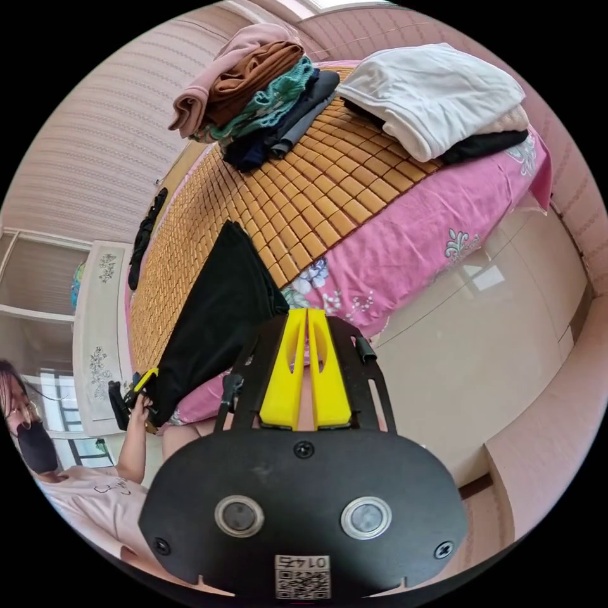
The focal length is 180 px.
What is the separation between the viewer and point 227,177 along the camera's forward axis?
421mm

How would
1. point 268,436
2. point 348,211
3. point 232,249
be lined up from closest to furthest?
point 268,436 → point 348,211 → point 232,249

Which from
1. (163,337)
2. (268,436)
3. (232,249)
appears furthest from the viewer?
(163,337)

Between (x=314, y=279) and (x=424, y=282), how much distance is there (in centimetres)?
16.4

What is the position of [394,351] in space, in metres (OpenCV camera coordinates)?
(0.385, 0.173, 0.702)

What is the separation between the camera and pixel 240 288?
317 mm

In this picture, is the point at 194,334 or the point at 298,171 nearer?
the point at 298,171

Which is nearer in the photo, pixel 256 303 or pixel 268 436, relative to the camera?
pixel 268 436

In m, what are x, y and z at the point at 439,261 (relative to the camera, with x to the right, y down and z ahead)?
(0.185, -0.068, 0.199)

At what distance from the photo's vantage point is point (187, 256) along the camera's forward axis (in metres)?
0.489

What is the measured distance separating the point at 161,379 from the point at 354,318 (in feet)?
2.196

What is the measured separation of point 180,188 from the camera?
696mm

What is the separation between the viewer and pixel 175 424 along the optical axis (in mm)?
553

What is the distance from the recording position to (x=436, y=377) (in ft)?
1.966

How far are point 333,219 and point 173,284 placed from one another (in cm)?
59.5

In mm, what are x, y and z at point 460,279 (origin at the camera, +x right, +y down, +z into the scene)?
(656, -132, 578)

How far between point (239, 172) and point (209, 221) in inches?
6.52

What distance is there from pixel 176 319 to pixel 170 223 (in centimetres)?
54.9

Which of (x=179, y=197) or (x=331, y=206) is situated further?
(x=179, y=197)

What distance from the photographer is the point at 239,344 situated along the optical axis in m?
0.318

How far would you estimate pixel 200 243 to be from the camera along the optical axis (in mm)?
438

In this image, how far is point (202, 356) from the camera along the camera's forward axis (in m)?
0.379

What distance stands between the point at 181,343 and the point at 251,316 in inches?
11.76
